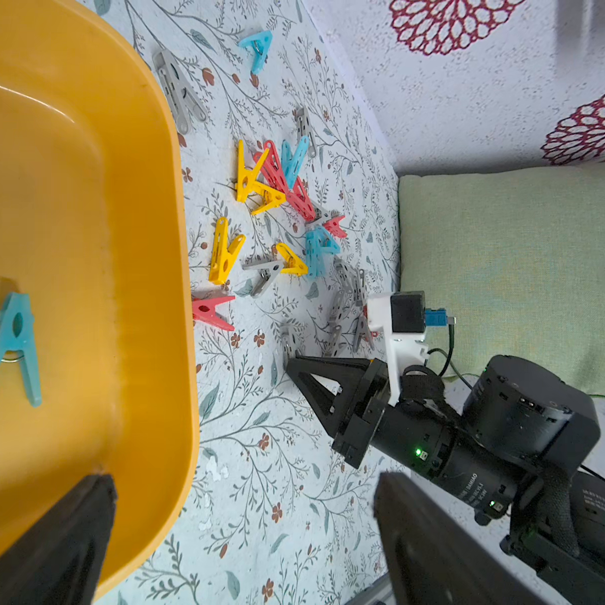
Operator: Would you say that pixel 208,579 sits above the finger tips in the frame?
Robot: No.
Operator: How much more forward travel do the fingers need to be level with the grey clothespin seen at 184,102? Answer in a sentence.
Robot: The approach-axis offset between the TCP and the grey clothespin seen at 184,102 is 10.3 in.
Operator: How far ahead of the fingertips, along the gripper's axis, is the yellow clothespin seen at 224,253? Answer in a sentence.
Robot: Along where the gripper points, the separation between its tips and the yellow clothespin seen at 224,253 is 8.7 in.
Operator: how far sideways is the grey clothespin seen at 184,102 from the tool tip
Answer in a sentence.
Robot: The side offset from the fingertips to the grey clothespin seen at 184,102 works out to 2.2 in to the left.
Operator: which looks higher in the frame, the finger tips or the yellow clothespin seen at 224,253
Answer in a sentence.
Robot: In the frame, the yellow clothespin seen at 224,253 appears higher than the finger tips.
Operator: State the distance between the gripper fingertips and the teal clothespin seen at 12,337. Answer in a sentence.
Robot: Right now, the teal clothespin seen at 12,337 is 5.8 in from the gripper tips.
